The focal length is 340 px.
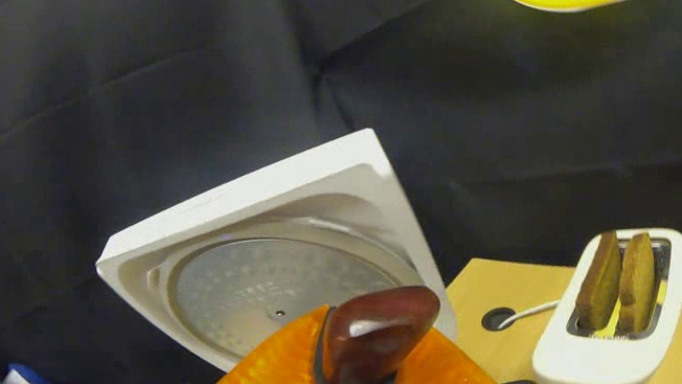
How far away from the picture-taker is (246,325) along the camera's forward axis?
0.215 meters

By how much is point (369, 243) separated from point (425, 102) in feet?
1.492

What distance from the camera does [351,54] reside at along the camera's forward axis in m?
0.607

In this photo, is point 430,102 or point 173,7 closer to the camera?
point 430,102

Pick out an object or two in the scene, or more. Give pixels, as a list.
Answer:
- toaster [610,352]

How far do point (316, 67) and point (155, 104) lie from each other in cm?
38.3

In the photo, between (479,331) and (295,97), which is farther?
(295,97)

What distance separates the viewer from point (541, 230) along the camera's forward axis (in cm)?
49.5

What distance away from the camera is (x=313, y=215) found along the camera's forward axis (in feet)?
0.540

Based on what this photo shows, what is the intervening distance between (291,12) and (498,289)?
0.741 metres

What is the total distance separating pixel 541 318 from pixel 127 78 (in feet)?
3.108

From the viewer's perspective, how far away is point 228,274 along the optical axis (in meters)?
0.193

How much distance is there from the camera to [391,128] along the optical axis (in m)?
0.610

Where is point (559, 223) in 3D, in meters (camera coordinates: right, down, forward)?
(0.358, 0.067, 0.467)

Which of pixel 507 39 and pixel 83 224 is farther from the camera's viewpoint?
pixel 83 224

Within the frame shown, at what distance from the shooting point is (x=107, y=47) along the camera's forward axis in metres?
0.567

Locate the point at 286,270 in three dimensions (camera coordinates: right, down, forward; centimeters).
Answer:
(-3.2, 5.2, 18.8)

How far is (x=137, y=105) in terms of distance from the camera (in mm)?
635
